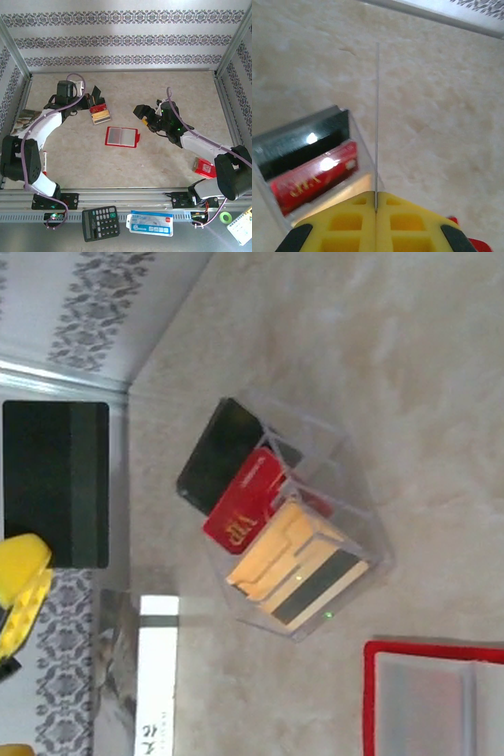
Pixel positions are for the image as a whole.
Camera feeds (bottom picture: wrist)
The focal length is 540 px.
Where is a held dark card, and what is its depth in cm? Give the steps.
Pixel: (55, 484)
Endpoints: (55, 401), (55, 568)
Span in the image = 568 - 401 = 167 px
True span ≈ 8.5 cm
Distance from the camera = focal length × true span / span in the image = 540 × 8.5 / 167 = 27.5 cm
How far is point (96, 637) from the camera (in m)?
0.744
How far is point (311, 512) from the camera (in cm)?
28.6
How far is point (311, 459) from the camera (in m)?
0.308
